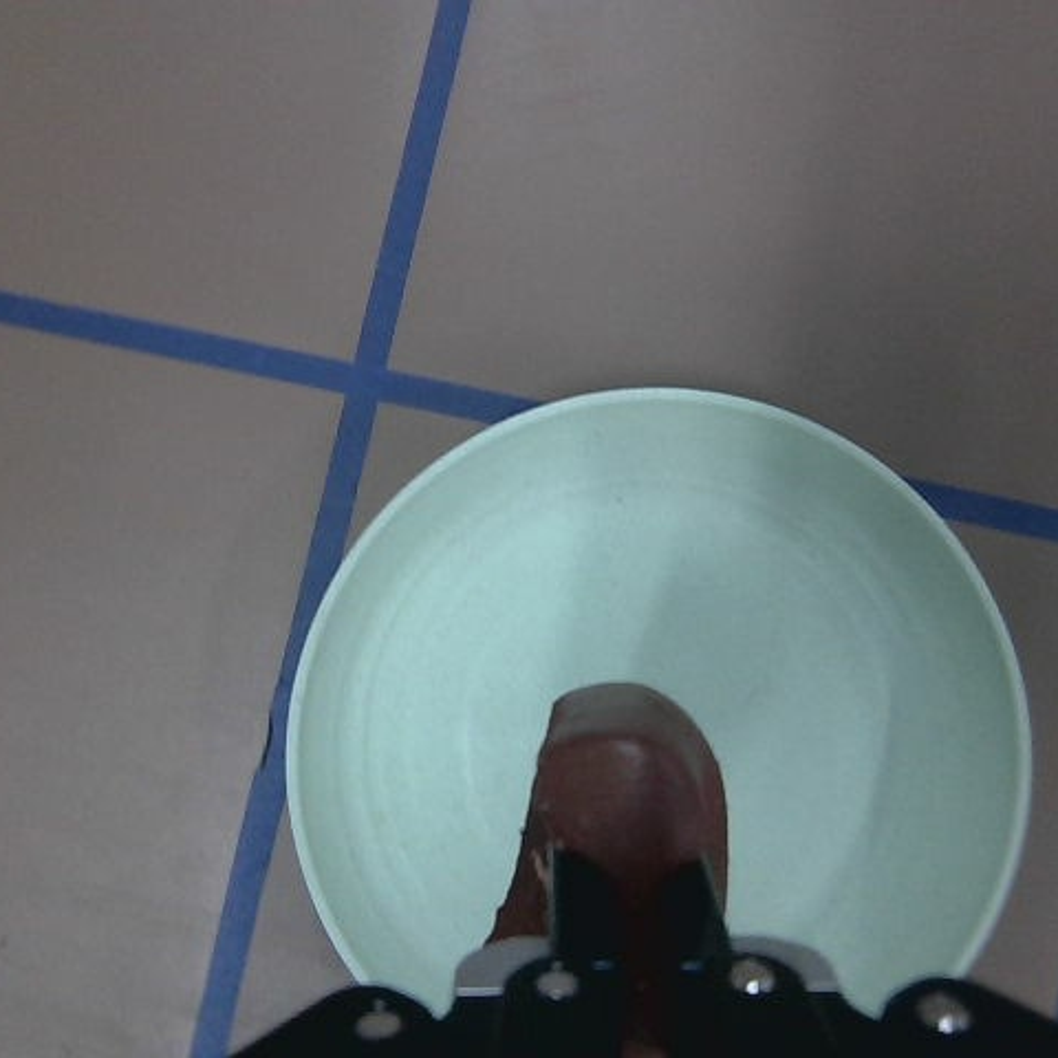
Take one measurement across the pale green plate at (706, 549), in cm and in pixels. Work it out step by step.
Actual size ≈ 19.7 cm
Edge pixels: (293, 702), (1023, 698)
Size in pixels = √((1023 − 293)² + (702 − 698)²) = 730 px
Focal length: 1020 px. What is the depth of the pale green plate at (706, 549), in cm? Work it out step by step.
Depth = focal length × actual size ÷ size in pixels = 1020 × 19.7 ÷ 730 = 27.5 cm
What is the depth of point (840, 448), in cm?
27.9
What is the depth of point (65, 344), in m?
0.305
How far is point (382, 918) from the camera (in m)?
0.280
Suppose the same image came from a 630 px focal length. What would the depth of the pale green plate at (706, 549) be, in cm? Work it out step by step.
Depth = focal length × actual size ÷ size in pixels = 630 × 19.7 ÷ 730 = 17.0 cm
